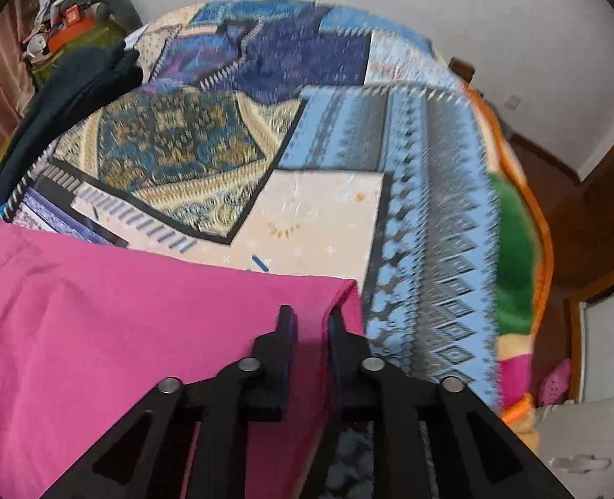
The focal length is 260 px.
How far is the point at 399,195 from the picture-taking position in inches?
6.76

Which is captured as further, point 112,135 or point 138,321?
point 112,135

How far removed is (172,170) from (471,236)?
0.772 feet

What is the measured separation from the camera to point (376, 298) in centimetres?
14.0

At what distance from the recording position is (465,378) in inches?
4.01

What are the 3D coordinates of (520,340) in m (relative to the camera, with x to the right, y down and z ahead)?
(0.139, 0.059, 0.119)

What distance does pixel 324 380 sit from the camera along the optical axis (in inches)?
3.82

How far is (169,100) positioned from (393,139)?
23.2cm

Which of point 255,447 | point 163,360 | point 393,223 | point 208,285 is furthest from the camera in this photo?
point 393,223

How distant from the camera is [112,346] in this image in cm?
10.3

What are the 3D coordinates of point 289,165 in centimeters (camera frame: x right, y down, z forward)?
(-1.5, -7.0, 21.0)

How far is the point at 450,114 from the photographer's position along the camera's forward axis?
0.655 ft

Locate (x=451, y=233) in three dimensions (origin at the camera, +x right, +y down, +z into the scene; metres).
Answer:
(0.095, -0.011, 0.152)

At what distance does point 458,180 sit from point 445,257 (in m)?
0.067

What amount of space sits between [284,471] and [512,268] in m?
0.181

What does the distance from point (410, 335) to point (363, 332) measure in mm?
28

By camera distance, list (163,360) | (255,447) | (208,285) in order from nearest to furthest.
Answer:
(255,447), (163,360), (208,285)

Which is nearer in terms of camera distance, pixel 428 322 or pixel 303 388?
pixel 303 388

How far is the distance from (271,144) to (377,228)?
0.433 ft

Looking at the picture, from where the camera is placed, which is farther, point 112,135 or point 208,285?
point 112,135

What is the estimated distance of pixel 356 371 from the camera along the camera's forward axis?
0.253 feet

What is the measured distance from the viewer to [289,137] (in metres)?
0.228

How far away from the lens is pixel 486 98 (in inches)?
38.93
